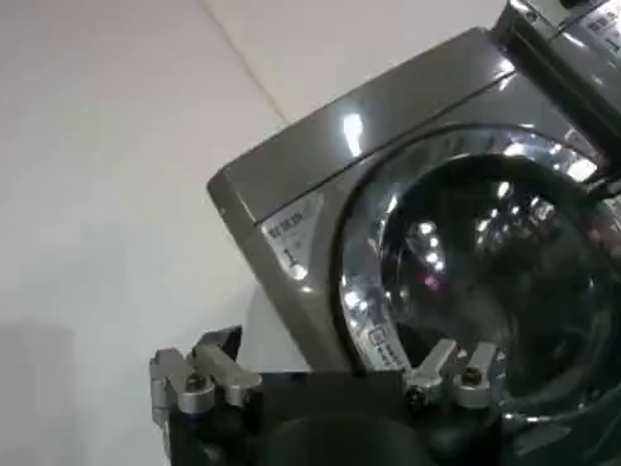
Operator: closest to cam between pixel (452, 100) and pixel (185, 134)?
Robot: Pixel (452, 100)
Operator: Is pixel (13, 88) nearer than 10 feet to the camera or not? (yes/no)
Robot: Yes
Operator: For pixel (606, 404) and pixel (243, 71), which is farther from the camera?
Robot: Pixel (243, 71)
